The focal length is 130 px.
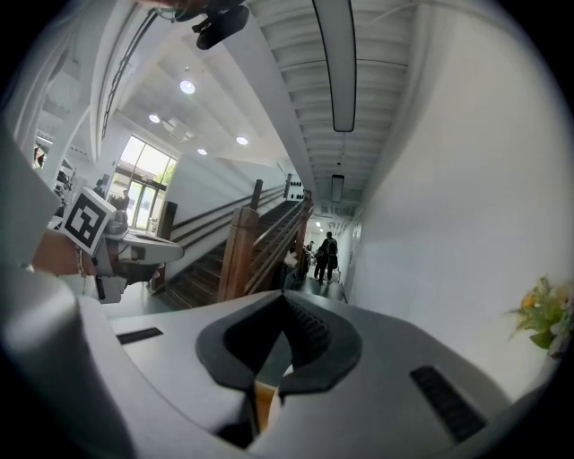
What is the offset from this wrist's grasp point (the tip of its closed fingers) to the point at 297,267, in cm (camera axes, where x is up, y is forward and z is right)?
(-76.2, 248.2, 27.5)

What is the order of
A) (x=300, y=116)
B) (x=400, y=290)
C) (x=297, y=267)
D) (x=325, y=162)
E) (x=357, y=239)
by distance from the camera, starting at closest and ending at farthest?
(x=400, y=290) < (x=300, y=116) < (x=325, y=162) < (x=297, y=267) < (x=357, y=239)

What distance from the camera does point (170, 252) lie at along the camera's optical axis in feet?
0.611

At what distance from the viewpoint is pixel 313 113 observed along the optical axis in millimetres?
1340

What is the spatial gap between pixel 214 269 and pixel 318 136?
2519mm

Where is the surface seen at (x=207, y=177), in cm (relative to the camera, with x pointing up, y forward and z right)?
(87.8, 217.3, -135.7)

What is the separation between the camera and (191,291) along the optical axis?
1587mm

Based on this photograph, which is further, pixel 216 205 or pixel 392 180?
pixel 216 205

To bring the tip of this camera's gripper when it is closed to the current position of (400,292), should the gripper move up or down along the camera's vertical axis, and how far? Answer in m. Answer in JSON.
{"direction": "down", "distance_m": 0.447}

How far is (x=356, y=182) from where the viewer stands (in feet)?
8.697

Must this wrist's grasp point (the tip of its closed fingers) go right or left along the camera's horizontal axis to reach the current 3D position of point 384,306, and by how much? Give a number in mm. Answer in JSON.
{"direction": "right", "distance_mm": 921}

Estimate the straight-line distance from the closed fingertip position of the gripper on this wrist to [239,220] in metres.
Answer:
0.978

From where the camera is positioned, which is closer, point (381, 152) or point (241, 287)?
point (241, 287)

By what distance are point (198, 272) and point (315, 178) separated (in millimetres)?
2917

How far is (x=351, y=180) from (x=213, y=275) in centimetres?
309.8

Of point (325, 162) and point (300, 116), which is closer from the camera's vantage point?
point (300, 116)

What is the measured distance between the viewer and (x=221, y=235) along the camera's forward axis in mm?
2634

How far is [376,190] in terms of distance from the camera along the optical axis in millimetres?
1867

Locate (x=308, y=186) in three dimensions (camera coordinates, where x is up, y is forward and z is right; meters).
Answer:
(0.900, 3.020, 0.581)

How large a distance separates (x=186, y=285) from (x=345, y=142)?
309.3 cm

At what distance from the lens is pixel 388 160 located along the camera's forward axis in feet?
4.345

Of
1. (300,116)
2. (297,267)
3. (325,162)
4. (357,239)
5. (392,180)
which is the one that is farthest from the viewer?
(357,239)

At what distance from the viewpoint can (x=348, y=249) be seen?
13.008 ft

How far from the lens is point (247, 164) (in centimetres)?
314.6

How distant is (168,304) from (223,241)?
5.018ft

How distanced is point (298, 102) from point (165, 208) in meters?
2.154

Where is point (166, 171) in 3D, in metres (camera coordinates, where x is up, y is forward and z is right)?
(2.255, 4.368, -4.848)
